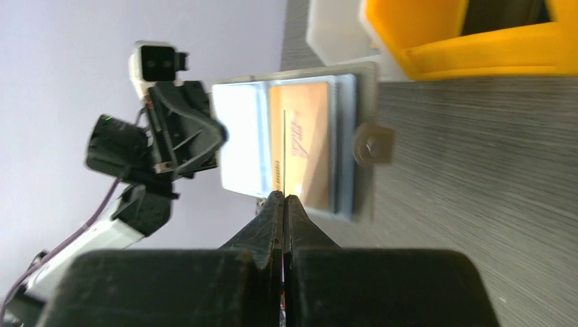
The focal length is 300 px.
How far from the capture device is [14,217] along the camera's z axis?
0.684 m

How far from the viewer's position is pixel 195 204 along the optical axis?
2.646 ft

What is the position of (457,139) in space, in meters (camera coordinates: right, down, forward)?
(0.130, -0.020, 0.227)

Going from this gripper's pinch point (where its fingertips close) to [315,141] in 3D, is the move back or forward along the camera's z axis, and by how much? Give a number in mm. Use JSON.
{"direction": "forward", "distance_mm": 44}

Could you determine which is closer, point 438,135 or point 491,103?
point 491,103

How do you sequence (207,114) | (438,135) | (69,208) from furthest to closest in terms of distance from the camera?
(69,208) > (207,114) > (438,135)

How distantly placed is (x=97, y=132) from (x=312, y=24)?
10.83 inches

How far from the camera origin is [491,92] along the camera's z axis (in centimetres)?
20.2

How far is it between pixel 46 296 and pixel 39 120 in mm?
418

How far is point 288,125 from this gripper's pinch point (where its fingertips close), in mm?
73

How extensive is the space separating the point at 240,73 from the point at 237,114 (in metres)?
0.532

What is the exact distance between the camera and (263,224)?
97mm

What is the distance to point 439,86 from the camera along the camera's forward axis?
0.246 meters

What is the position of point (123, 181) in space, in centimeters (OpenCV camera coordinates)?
(-20.9, 2.1, 36.7)

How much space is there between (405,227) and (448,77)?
142mm

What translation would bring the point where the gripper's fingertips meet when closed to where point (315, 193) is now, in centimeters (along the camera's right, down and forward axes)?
(2.0, 0.3, 5.1)

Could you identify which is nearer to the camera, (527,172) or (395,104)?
(527,172)

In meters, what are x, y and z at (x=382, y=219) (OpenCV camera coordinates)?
(0.097, 0.058, 0.314)

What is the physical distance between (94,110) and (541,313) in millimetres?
802

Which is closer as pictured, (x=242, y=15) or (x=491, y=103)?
(x=491, y=103)

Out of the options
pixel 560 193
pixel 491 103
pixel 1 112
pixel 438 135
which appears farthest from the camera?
pixel 1 112

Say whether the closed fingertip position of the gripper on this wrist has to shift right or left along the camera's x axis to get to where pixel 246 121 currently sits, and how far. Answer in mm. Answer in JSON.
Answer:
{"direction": "left", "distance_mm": 33}

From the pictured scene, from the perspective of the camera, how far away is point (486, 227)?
0.203 m

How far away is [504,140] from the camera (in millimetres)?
193

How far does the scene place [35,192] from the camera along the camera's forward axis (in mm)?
681

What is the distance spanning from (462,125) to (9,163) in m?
0.868

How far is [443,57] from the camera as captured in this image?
0.193 m
